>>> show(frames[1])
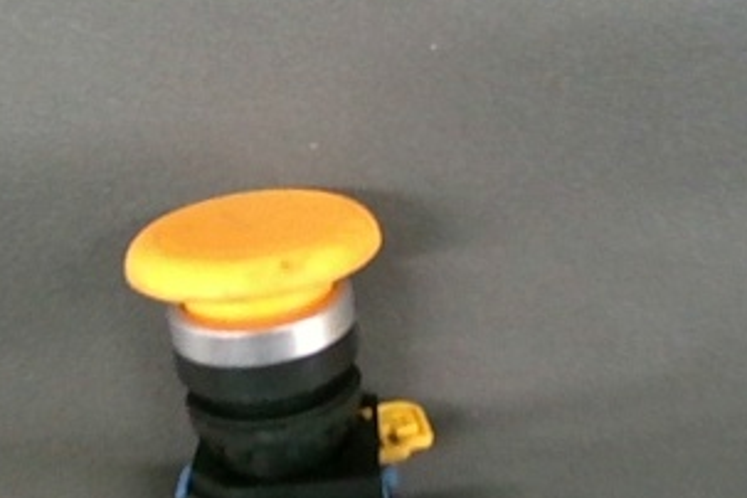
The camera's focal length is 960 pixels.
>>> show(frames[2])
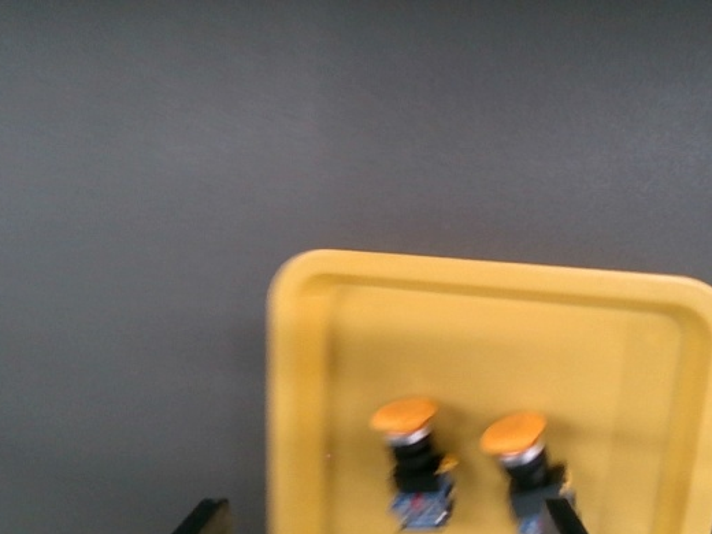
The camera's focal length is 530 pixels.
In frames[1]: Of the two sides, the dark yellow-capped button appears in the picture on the left.
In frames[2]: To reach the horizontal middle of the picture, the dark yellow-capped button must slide left.
